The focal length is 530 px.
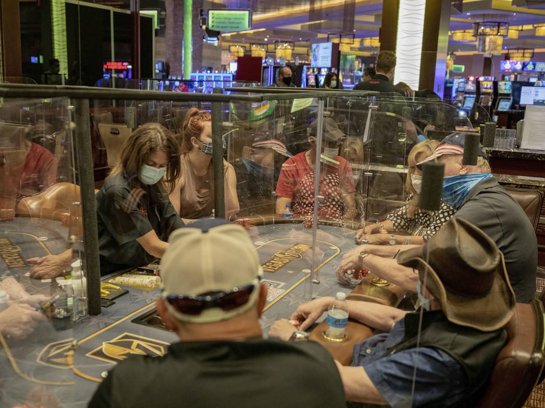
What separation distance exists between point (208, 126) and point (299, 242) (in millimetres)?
776

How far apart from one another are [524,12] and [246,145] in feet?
49.2

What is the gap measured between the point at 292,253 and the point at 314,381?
1.68 meters

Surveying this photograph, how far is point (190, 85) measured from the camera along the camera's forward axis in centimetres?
947

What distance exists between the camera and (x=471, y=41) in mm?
20861

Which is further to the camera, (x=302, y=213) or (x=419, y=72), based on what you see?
(x=419, y=72)

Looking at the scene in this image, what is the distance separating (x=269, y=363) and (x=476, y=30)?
56.0 ft

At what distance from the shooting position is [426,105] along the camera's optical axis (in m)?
3.50

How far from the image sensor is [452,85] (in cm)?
1951

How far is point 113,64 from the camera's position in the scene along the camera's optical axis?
9050 millimetres

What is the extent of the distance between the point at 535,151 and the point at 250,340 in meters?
5.23

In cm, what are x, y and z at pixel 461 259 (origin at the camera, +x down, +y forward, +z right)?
(15, 145, 52)

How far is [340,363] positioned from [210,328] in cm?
75

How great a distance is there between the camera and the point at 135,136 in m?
2.22

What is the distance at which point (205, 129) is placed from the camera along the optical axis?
2720 mm

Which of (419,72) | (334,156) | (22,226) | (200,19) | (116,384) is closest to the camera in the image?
(116,384)

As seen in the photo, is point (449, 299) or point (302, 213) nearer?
point (449, 299)

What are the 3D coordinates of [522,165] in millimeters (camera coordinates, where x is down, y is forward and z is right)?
(-405, 5497, 2622)

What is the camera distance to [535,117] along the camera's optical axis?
546 centimetres

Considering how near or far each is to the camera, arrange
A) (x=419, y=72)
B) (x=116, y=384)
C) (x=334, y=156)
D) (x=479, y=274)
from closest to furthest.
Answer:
(x=116, y=384)
(x=479, y=274)
(x=334, y=156)
(x=419, y=72)

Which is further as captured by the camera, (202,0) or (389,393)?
(202,0)

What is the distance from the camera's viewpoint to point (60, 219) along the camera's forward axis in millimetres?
1881

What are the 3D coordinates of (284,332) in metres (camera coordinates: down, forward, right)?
(0.45, 1.83, 0.04)
